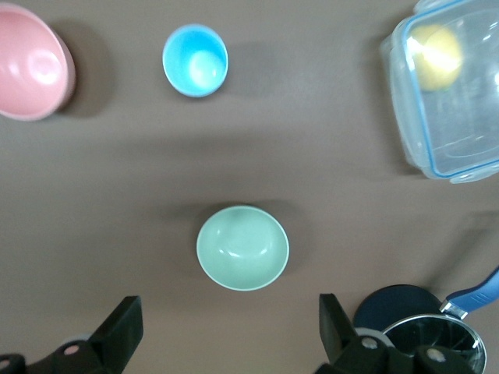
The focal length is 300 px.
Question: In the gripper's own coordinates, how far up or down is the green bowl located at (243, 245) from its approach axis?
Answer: Down: 71 millimeters.

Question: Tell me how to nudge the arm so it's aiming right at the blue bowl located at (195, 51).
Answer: Left: 63 millimeters / up: 216 millimeters.

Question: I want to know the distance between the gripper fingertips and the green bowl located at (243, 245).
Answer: Approximately 326 millimeters.

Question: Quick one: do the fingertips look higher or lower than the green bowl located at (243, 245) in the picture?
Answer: Lower.

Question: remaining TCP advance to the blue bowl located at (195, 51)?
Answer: Approximately 271 millimeters.

